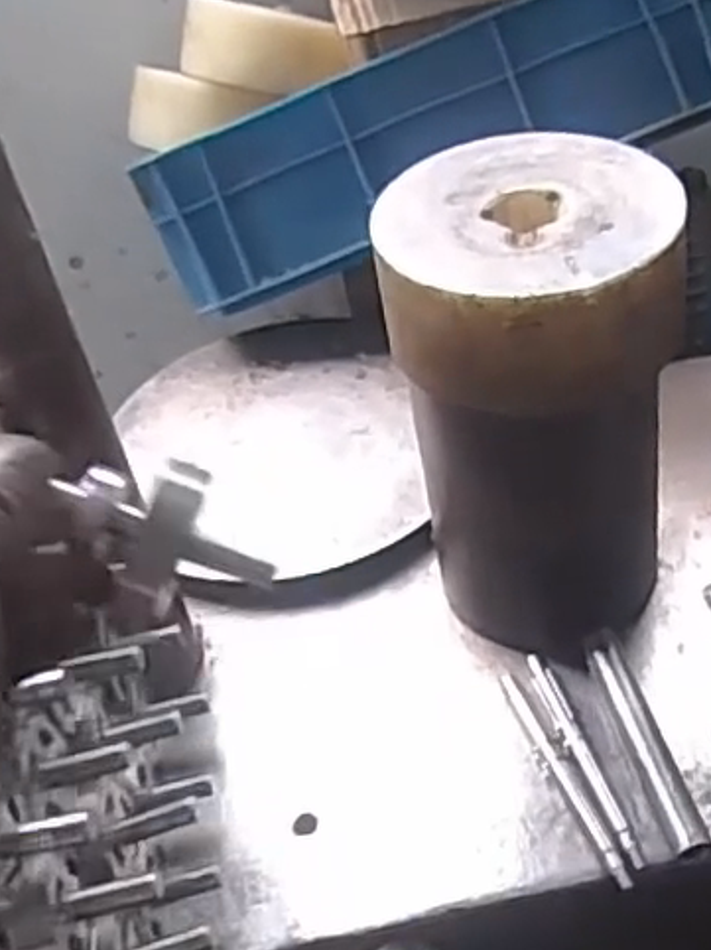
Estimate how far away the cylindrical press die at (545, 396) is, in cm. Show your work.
Edge pixels: (532, 133), (532, 655)
Physical size ≈ 28.0 cm
Size in pixels = 655 − 133 = 522 px
Focal length ≈ 1170 px
Depth = focal length × physical size / size in pixels = 1170 × 28.0 / 522 = 62.8 cm
